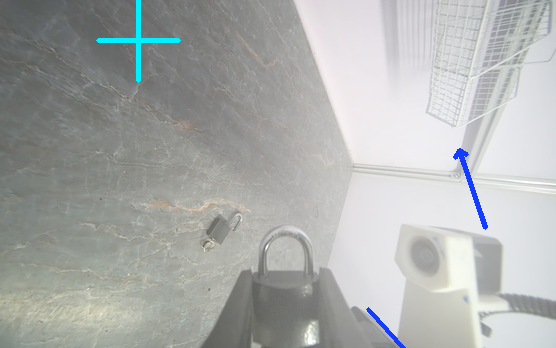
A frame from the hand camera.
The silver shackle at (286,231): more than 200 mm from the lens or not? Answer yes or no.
No
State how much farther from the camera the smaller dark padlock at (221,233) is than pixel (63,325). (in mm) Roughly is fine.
About 126 mm
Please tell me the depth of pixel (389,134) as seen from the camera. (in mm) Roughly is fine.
About 693 mm
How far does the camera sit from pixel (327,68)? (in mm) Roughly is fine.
About 562 mm
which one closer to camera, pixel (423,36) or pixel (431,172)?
Pixel (423,36)
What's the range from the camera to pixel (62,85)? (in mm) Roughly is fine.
About 174 mm
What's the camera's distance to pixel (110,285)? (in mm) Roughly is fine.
About 215 mm
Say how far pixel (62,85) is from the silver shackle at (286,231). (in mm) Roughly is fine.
About 236 mm
